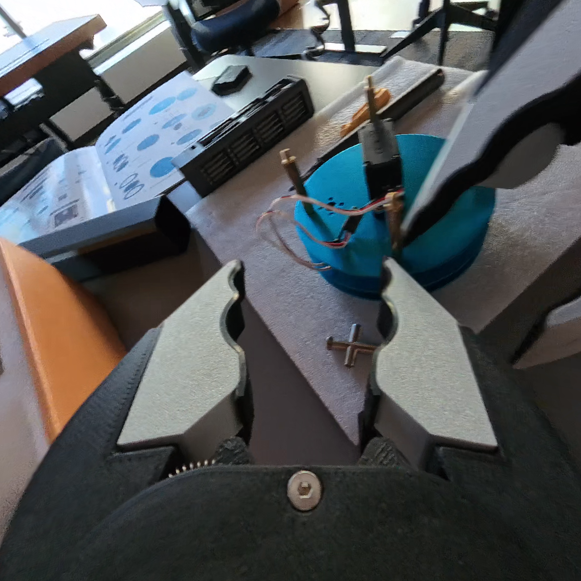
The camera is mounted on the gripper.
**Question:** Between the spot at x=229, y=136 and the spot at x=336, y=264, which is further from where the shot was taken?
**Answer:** The spot at x=229, y=136 is deeper.

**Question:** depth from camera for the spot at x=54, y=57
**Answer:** Roughly 933 mm.

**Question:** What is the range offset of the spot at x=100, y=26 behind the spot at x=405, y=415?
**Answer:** Estimated 896 mm.

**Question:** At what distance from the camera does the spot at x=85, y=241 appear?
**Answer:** Looks like 285 mm.

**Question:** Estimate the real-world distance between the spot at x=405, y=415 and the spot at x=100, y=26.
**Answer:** roughly 1386 mm

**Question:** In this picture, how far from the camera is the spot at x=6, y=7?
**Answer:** Maybe 2267 mm.

